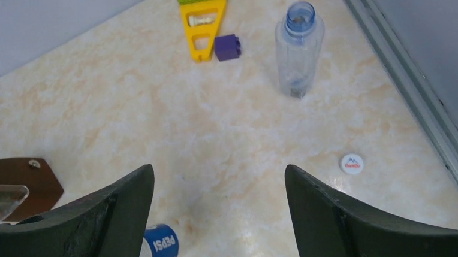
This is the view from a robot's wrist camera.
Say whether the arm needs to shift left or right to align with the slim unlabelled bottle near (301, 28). Hmm, right.
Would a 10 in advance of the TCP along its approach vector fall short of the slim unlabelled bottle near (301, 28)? no
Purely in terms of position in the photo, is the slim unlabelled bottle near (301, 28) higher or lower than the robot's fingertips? In the photo, the slim unlabelled bottle near (301, 28) appears higher than the robot's fingertips.
